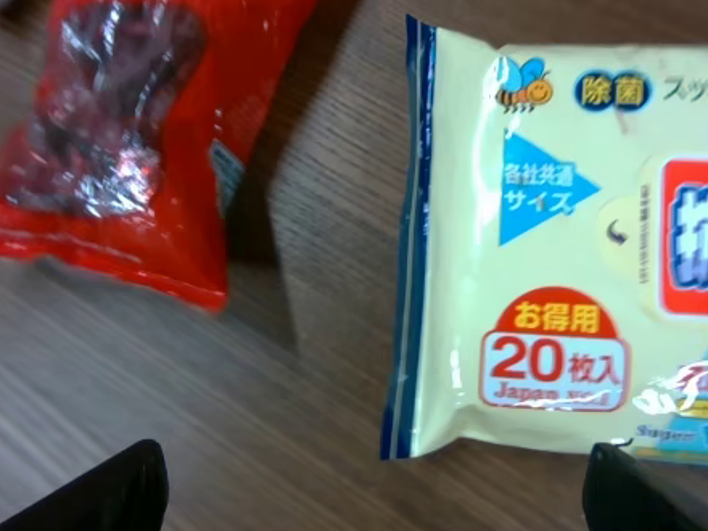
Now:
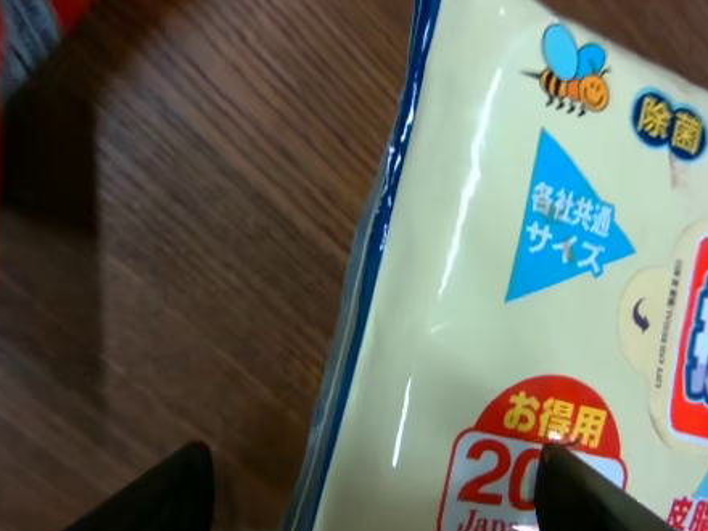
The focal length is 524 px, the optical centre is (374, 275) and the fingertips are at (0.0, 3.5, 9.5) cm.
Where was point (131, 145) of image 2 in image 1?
[287, 212]
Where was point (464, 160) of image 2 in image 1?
[458, 166]
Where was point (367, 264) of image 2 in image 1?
[415, 244]
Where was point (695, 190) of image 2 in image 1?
[648, 130]
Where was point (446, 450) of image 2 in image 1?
[476, 346]
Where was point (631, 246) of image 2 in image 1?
[595, 187]
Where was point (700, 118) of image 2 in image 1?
[641, 75]
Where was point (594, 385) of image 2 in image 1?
[583, 289]
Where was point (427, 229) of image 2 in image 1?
[443, 214]
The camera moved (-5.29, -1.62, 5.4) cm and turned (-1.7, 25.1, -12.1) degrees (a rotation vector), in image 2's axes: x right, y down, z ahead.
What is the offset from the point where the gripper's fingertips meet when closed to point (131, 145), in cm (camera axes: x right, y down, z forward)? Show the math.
Same point in image 1: (287, 212)
Lens distortion: small
Corrected for the turn = (287, 212) rotated by (1.7, -25.1, 12.1) degrees = (36, 135)
Disparity in x = 36 - 131 = -95 px
Pixels from centre = 36 - 374 = -338 px
Depth = (focal length * move right - pixels from centre * move ahead) / disparity = (524 * (-5.29) - (-338) * 5.4) / (-95) = (-2771.96 - (-1825.2)) / (-95) = -946.76 / (-95) = 10.0 cm
Right of the camera = (x - centre x) * depth / focal length = (131 - 374) * 10.0 / 524 = -4.6 cm
Down from the camera = (y - centre y) * depth / focal length = (145 - 275) * 10.0 / 524 = -2.5 cm
From the fingertips = (right, down, depth) - fingertips = (-4.6, -2.5, 10.0) - (0.0, 3.5, 9.5) = (-4.6, -6.0, 0.5) cm
Would the fingertips close on that exact spot? no
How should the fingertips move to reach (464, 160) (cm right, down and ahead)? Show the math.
Same point in image 1: (458, 166)
Lens distortion: small
Corrected for the turn = (458, 166) rotated by (1.7, -25.1, 12.1) degrees = (249, 143)
Disparity in x = 249 - 464 = -215 px
Pixels from centre = 249 - 374 = -125 px
Depth = (focal length * move right - pixels from centre * move ahead) / disparity = (524 * (-5.29) - (-125) * 5.4) / (-215) = (-2771.96 - (-675)) / (-215) = -2096.96 / (-215) = 9.8 cm
Right of the camera = (x - centre x) * depth / focal length = (464 - 374) * 9.8 / 524 = 1.7 cm
Down from the camera = (y - centre y) * depth / focal length = (160 - 275) * 9.8 / 524 = -2.2 cm
From the fingertips = (right, down, depth) - fingertips = (1.7, -2.2, 9.8) - (0.0, 3.5, 9.5) = (1.7, -5.7, 0.3) cm
Would the fingertips close on that exact spot? no
